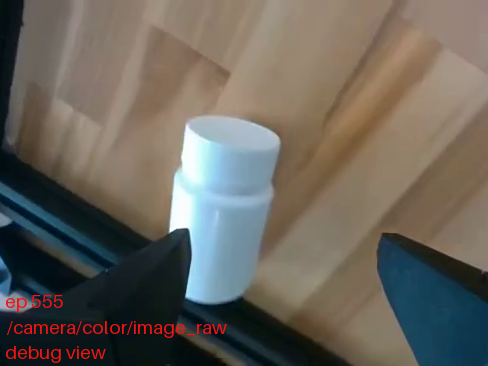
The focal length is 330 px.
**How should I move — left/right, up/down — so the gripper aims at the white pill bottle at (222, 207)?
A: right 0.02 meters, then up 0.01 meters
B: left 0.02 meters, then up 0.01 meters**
B

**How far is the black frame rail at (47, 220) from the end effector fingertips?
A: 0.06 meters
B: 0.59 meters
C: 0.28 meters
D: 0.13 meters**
D

